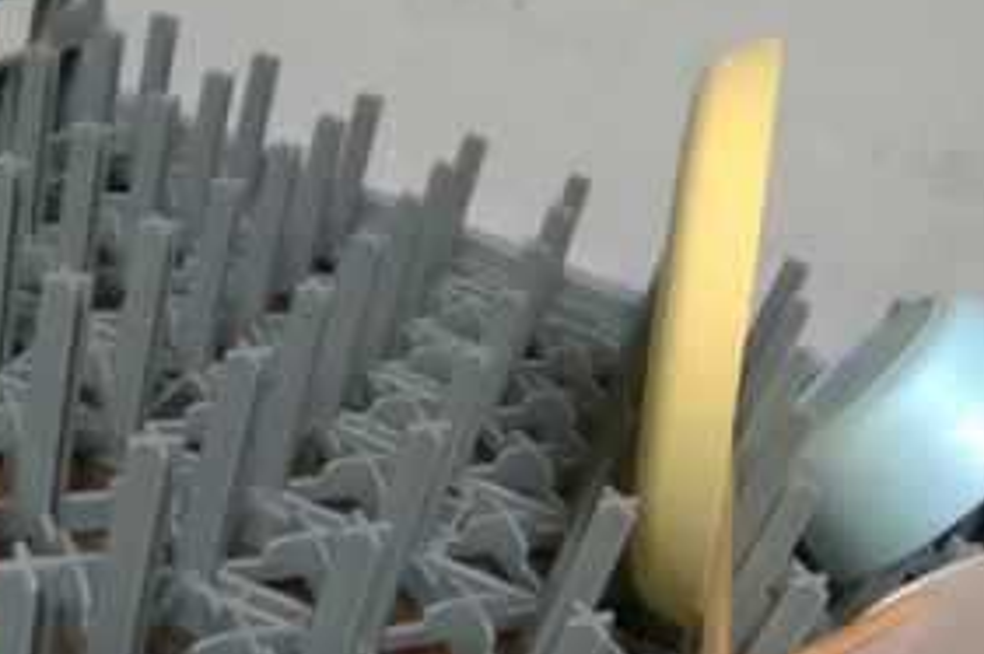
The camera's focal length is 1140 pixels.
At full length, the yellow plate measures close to 15.6 centimetres.
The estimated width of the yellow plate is 2.1 centimetres.
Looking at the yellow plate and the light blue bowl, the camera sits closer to the yellow plate.
